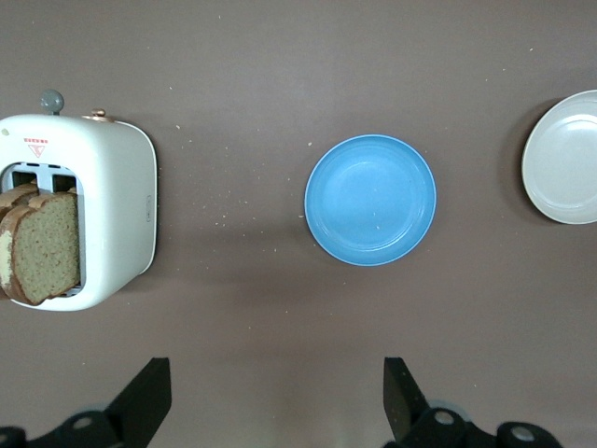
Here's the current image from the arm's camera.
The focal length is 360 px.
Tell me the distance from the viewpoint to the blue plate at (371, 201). approx. 56.0 cm
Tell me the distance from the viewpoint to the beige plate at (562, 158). approx. 55.0 cm
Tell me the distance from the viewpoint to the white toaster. approx. 41.3 cm
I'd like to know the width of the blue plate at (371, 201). approx. 20.1 cm
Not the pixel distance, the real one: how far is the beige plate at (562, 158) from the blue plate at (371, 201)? approx. 30.0 cm
